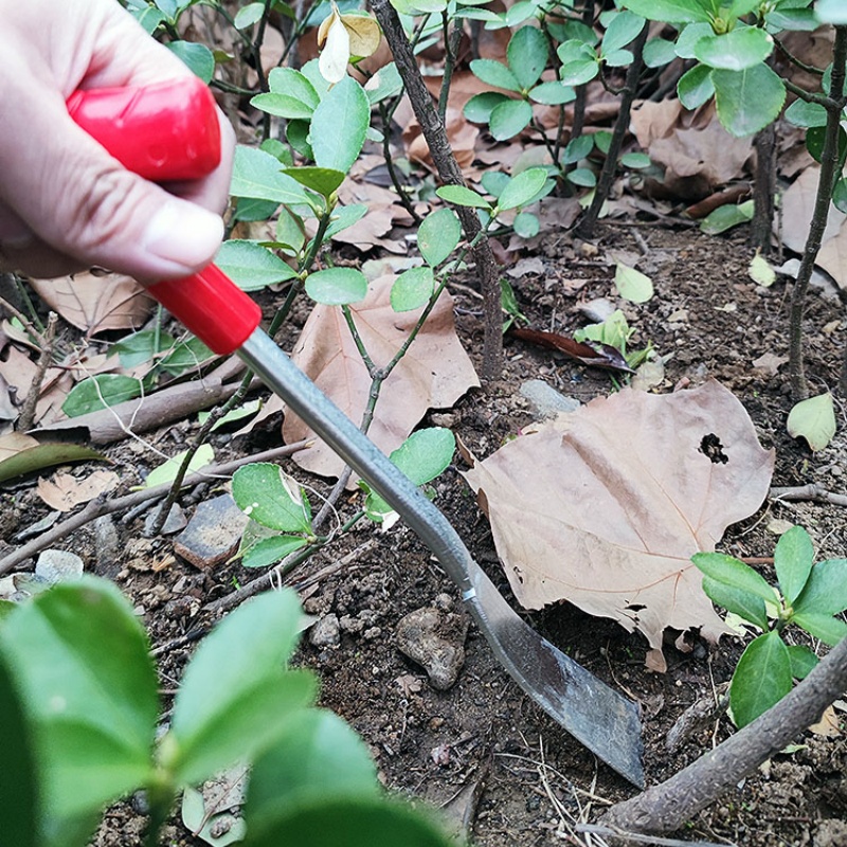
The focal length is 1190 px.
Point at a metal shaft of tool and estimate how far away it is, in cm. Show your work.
Location: (476, 590)
Edges: (251, 336), (642, 784)
Size in the image = sqrt((642 - 251)**2 + (784 - 336)**2) = 595 px
Real size ~ 20.7 cm
Depth = focal length * real size / size in the image = 1190 * 20.7 / 595 = 41.4 cm
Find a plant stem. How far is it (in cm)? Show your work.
Location: (615, 140)
Edges: (586, 237), (645, 21)
Size in the image = sqrt((645 - 586)**2 + (237 - 21)**2) = 224 px
Real size ~ 11.4 cm
Depth = focal length * real size / size in the image = 1190 * 11.4 / 224 = 60.6 cm
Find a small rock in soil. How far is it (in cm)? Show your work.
Location: (434, 644)
Edges: (417, 609), (454, 683)
Size in the image = sqrt((454 - 417)**2 + (683 - 609)**2) = 83 px
Real size ~ 3.1 cm
Depth = focal length * real size / size in the image = 1190 * 3.1 / 83 = 44.4 cm
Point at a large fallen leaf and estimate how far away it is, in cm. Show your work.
Location: (626, 505)
Edges: (499, 554), (772, 452)
Size in the image = sqrt((772 - 499)**2 + (554 - 452)**2) = 291 px
Real size ~ 11.7 cm
Depth = focal length * real size / size in the image = 1190 * 11.7 / 291 = 47.8 cm
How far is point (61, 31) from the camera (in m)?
0.36
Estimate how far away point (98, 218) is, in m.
0.34
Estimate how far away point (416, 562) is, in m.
0.48
